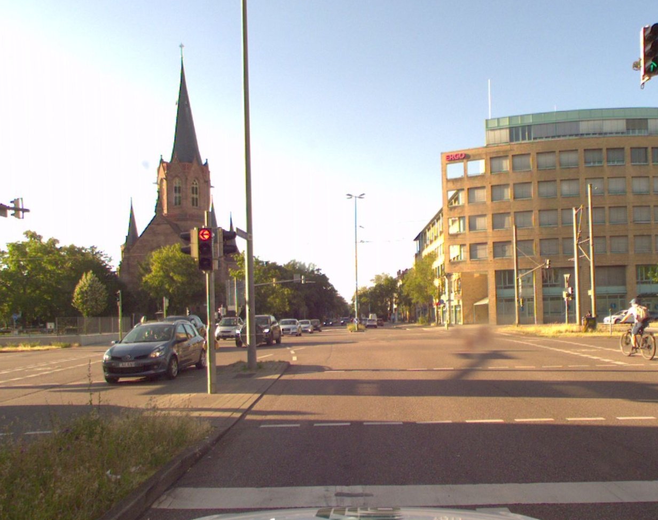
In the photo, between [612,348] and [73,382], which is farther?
[612,348]

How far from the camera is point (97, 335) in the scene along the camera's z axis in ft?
115

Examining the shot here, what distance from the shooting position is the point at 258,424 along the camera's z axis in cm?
714

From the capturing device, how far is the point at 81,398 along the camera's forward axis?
415 inches

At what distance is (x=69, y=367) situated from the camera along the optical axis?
60.3ft

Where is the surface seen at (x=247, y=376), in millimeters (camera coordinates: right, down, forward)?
(-1979, 2830, 12598)

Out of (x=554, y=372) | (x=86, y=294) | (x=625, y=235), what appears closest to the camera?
(x=554, y=372)

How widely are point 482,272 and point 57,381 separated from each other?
5941 cm

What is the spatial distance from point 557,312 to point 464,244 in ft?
46.0

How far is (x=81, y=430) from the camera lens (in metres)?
5.64

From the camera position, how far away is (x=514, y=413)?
7240mm

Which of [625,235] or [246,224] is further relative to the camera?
[625,235]

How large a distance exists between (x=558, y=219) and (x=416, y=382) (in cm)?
5846

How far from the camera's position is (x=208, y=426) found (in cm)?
671

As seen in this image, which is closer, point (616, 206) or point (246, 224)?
point (246, 224)

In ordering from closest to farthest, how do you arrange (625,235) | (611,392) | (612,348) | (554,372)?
(611,392) → (554,372) → (612,348) → (625,235)

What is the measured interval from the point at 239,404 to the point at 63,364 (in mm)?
14120

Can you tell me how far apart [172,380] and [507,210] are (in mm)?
58184

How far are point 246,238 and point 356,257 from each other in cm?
4234

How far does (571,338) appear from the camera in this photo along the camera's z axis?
23.6m

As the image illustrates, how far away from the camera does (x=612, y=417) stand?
6792mm

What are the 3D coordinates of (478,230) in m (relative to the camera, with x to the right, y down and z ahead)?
(19.01, -3.55, 65.16)

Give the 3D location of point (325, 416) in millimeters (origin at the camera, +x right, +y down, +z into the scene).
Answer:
(-28, 2302, 7558)
